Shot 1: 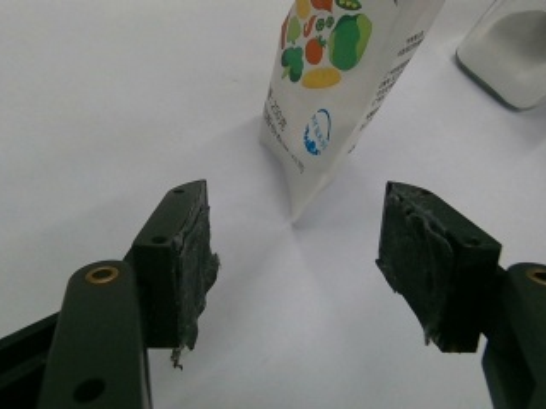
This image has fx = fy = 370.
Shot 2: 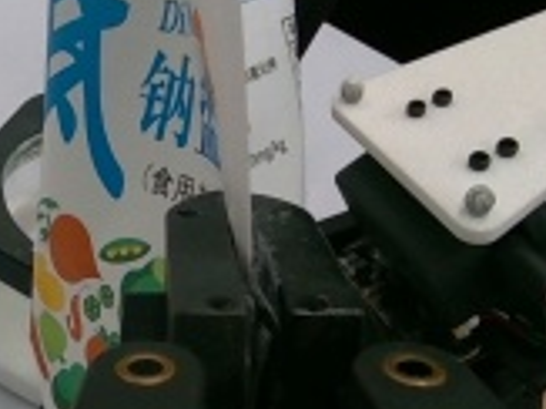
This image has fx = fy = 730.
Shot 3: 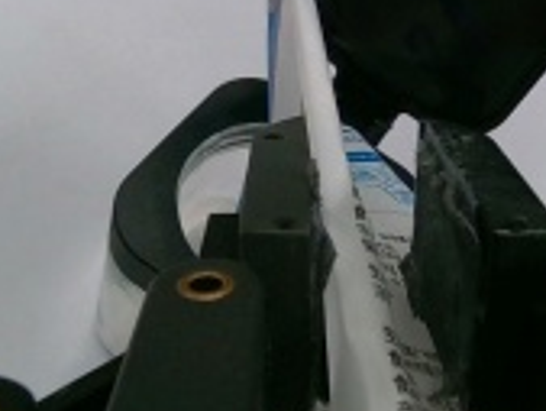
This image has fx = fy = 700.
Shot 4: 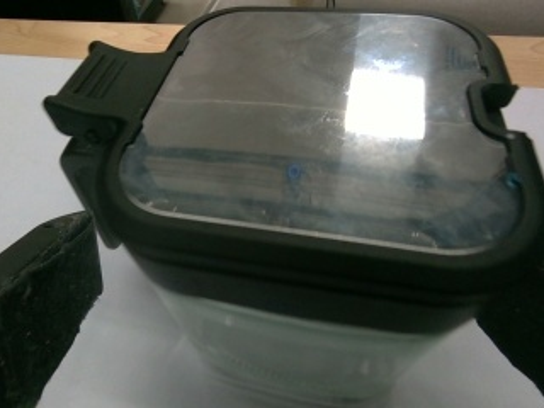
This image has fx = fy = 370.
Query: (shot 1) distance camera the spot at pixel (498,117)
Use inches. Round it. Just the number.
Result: 11
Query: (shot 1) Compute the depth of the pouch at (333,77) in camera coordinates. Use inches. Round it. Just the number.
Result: 6
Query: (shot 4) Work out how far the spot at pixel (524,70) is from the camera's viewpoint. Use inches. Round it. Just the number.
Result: 10
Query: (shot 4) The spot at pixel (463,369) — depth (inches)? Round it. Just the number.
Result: 5
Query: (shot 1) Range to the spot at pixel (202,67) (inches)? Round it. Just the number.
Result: 8
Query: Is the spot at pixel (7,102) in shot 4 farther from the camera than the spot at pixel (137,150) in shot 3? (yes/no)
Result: no
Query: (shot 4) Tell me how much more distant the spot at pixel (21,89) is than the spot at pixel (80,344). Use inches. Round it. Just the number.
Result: 4
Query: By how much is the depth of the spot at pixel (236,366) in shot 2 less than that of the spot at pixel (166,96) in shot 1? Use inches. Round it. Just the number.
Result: 4
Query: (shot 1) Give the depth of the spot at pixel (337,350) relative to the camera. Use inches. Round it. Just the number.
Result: 6
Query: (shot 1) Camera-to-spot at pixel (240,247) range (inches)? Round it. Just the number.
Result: 6
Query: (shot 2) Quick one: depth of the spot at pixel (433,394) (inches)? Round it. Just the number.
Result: 3
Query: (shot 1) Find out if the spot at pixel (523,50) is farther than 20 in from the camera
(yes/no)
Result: no
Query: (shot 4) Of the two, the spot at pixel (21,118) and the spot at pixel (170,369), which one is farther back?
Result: spot at pixel (21,118)
